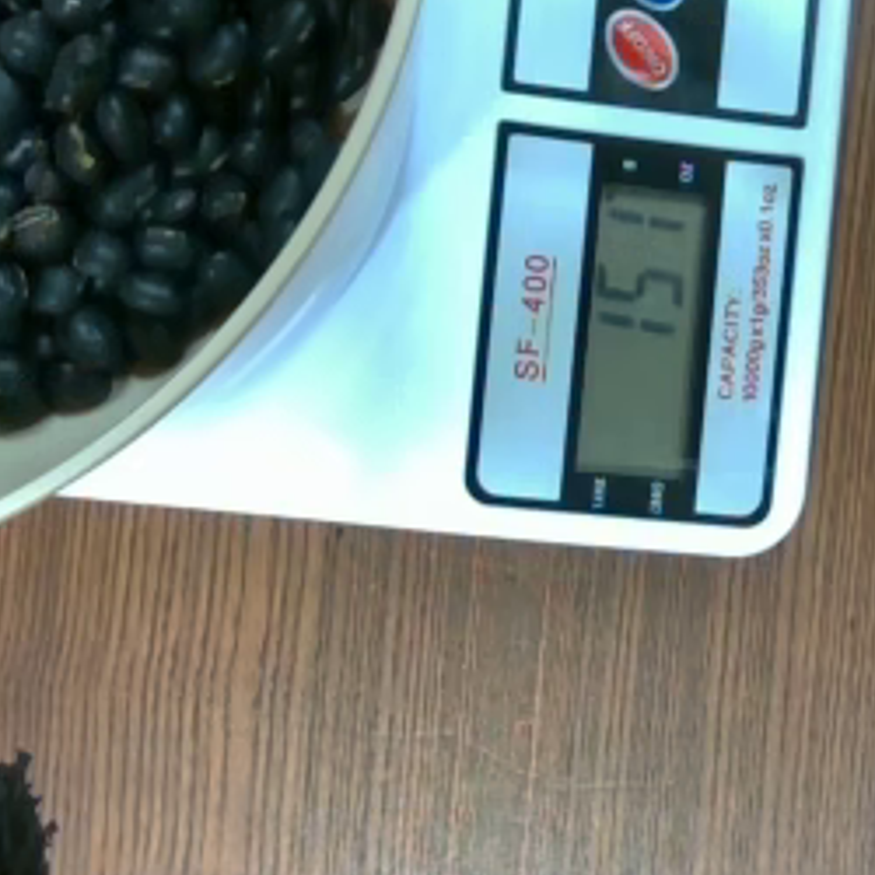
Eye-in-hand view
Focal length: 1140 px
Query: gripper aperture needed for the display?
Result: 2.1 cm
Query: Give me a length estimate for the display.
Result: 5.1 cm
